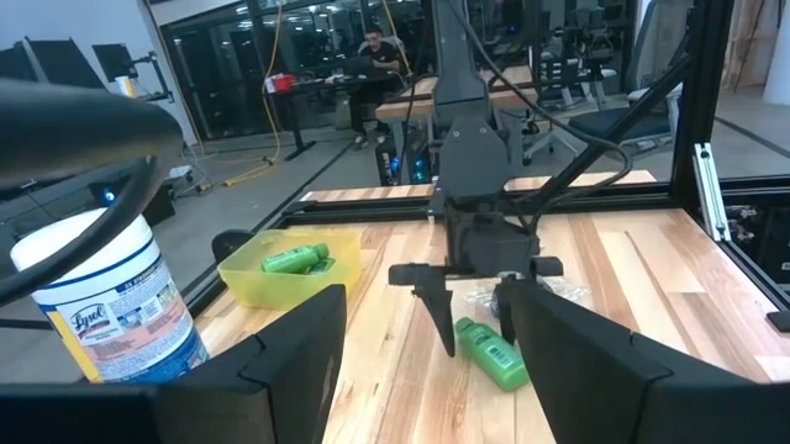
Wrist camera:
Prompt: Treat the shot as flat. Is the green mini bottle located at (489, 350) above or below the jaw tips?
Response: below

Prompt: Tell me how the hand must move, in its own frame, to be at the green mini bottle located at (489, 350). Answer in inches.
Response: 3.3 inches to the right; 8.1 inches down; 9.6 inches forward

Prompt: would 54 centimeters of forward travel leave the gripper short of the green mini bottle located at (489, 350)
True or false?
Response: false

